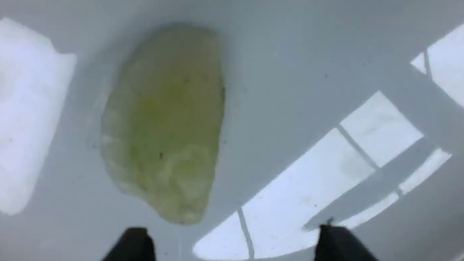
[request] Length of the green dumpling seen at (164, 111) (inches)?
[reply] Around 1.9 inches.
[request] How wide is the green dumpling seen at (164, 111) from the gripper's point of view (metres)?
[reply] Around 0.031 metres.
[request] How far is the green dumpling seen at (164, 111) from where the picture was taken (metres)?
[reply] Around 0.153 metres.
